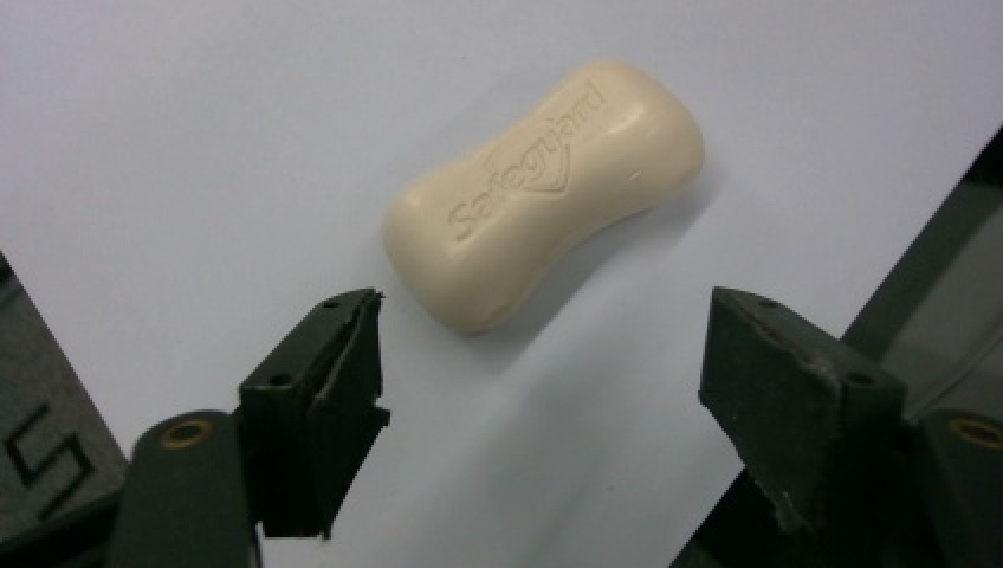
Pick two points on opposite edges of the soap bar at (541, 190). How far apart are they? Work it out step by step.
True size ≈ 8.9 cm
Edges: (410, 286), (673, 96)
Size in the image = sqrt((673 - 410)^2 + (286 - 96)^2) = 324 px
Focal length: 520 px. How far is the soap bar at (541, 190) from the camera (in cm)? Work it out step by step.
Distance from the camera = focal length * true size / size in the image = 520 * 8.9 / 324 = 14.3 cm
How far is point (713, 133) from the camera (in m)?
0.161
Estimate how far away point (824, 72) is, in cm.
16.0
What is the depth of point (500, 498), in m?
0.138
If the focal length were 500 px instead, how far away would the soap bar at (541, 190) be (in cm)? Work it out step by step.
Distance from the camera = focal length * true size / size in the image = 500 * 8.9 / 324 = 13.7 cm
